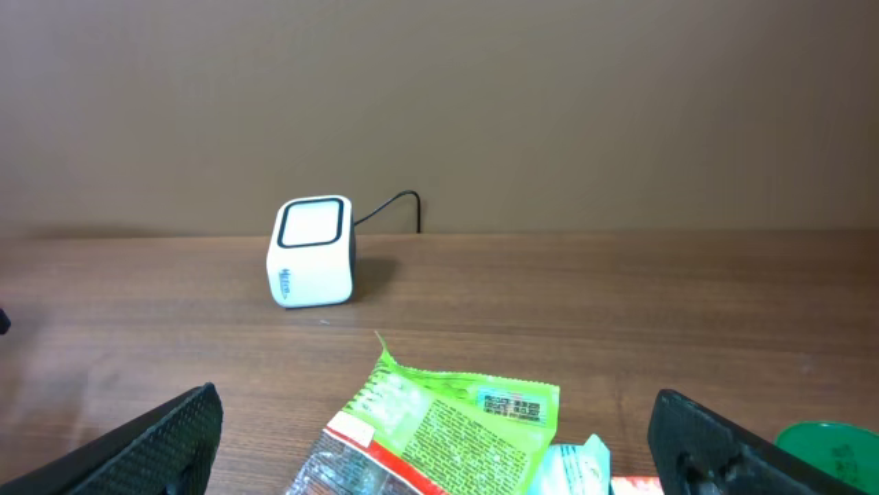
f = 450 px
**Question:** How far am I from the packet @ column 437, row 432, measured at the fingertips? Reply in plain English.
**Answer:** Around 6.6 inches to the packet @ column 437, row 432.

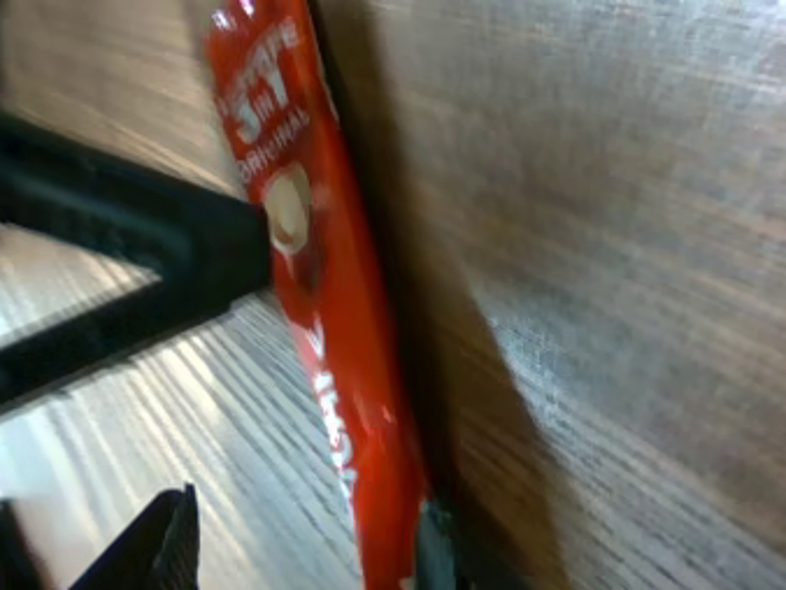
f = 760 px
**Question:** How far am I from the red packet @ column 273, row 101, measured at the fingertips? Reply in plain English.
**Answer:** Around 3.4 inches to the red packet.

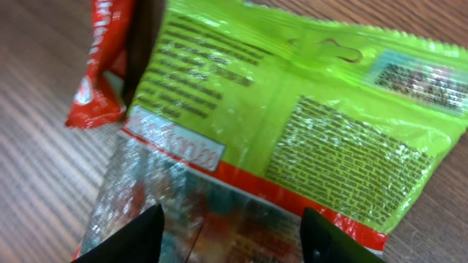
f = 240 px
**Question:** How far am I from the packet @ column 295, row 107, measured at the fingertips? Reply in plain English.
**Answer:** Around 2.1 inches to the packet @ column 295, row 107.

